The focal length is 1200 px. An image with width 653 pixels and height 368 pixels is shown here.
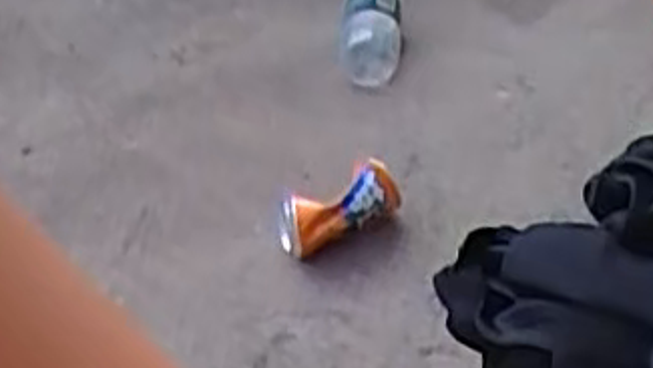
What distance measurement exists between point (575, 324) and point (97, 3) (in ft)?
3.057

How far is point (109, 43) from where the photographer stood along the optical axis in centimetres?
130.2

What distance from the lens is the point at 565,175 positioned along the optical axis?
3.481 ft

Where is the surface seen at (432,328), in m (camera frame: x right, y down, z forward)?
(0.086, 0.117, 0.970)

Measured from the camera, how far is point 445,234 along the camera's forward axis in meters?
1.067

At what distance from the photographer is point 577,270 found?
53.6 cm

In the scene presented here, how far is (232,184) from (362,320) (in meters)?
0.211

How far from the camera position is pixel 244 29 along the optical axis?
131.5cm

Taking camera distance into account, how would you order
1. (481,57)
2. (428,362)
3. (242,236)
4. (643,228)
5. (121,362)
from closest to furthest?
(121,362) → (643,228) → (428,362) → (242,236) → (481,57)

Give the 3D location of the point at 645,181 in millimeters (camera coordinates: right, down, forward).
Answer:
(145, -1, 540)

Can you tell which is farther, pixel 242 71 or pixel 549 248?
pixel 242 71

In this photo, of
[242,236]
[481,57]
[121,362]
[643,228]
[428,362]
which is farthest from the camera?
[481,57]

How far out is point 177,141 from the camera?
3.762ft

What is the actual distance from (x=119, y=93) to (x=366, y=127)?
26.7cm

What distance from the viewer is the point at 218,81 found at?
124.7 centimetres

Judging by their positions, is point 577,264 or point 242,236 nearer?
point 577,264

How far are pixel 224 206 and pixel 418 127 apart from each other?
0.667ft

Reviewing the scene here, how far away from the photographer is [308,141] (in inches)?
44.00

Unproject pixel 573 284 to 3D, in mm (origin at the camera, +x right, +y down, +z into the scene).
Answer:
(109, 44, 528)

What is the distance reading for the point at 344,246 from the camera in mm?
1054

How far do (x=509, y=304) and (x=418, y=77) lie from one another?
653 millimetres

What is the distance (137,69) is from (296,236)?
1.121 ft

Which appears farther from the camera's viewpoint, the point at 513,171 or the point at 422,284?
the point at 513,171
